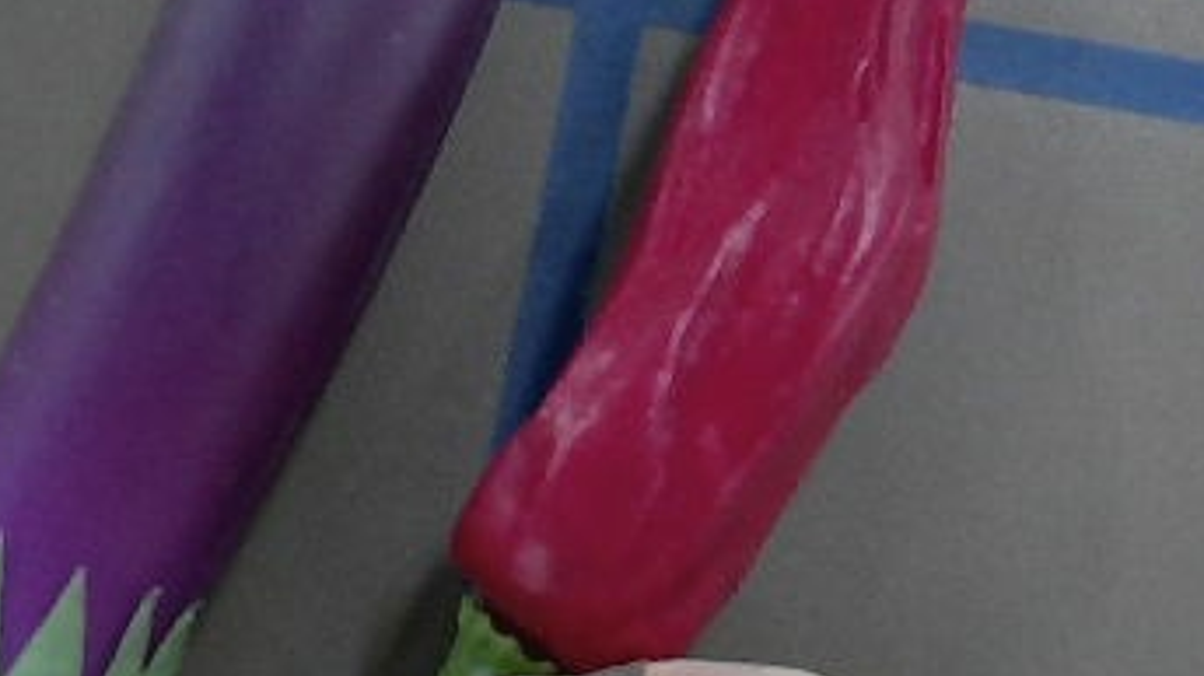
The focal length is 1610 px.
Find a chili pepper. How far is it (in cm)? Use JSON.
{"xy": [624, 509], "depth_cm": 19.5}
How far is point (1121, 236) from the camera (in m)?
0.238
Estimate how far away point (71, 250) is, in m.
0.203
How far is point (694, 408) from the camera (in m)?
0.197
